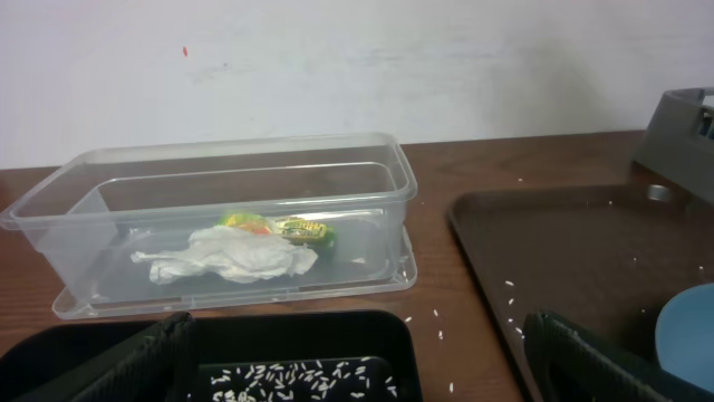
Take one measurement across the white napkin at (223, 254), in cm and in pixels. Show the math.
Physical size: about 15.7 cm
Edge pixels: (132, 255), (316, 253)
Size in pixels = sqrt((316 - 132)^2 + (255 - 253)^2) = 184 px
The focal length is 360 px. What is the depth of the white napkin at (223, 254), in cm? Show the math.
Depth = focal length * physical size / size in pixels = 360 * 15.7 / 184 = 30.7 cm
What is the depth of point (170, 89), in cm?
53.2
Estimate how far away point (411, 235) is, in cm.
40.1
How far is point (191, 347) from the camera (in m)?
0.096
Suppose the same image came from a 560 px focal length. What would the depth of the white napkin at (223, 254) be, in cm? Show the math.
Depth = focal length * physical size / size in pixels = 560 * 15.7 / 184 = 47.8 cm
